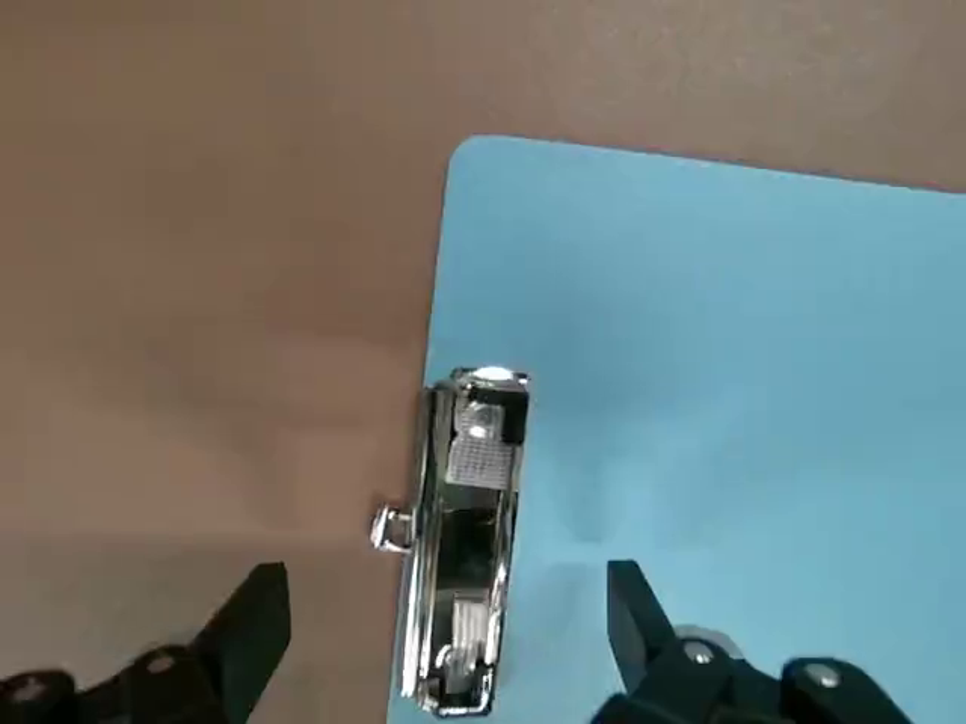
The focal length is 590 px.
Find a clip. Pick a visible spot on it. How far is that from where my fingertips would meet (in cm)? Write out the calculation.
Where the fingertips would meet: at (452, 569), depth ≈ 15.6 cm
Clip: at (468, 534), depth ≈ 15.5 cm
Forward = object depth − fingertip depth = 15.5 − 15.6 = -0.1 cm
Right of the fingertips ≈ 0.4 cm
Down from the fingertips ≈ -1.0 cm
Distance = √(forward² + right² + down²) = √((-0.1)² + 0.4² + (-1.0)²) = 1.1 cm
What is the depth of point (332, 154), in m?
0.15
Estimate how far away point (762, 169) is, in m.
0.15
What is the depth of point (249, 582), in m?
0.13
